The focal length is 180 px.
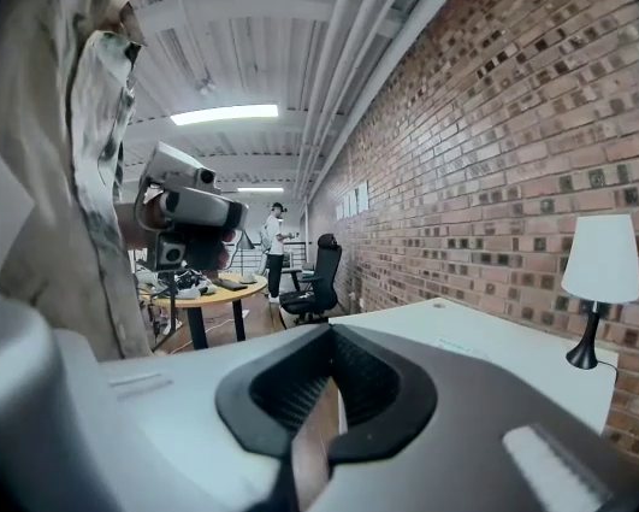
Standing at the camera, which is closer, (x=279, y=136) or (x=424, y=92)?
(x=424, y=92)

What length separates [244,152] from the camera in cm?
334.8

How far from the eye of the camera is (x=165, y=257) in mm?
171

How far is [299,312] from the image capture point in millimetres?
1671

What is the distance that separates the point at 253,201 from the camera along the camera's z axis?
4.559m

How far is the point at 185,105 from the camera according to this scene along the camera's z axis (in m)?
1.673

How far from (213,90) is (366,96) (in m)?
1.414

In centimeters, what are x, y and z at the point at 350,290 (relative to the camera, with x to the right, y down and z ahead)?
(37.3, 42.4, 216.5)

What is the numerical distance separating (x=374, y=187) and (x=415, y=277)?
2.727ft

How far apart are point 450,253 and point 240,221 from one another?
0.891 m

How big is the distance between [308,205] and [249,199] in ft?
5.182

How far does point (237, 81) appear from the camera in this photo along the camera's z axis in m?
1.456

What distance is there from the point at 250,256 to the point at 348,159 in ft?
12.353

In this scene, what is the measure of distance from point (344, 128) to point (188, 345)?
10.103 ft

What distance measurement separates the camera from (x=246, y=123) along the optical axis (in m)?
2.097

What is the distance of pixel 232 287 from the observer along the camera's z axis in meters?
1.171

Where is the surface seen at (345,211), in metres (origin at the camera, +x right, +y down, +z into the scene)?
(0.328, -0.553, 2.196)

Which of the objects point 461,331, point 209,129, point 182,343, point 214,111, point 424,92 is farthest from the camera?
point 209,129

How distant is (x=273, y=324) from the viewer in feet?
7.092

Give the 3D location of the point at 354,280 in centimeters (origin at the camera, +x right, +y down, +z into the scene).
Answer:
(39.5, 27.7, 204.7)

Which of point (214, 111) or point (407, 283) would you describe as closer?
point (407, 283)

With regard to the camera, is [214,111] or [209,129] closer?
[214,111]

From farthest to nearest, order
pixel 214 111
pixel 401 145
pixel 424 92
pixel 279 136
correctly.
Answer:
pixel 279 136 > pixel 214 111 > pixel 401 145 > pixel 424 92
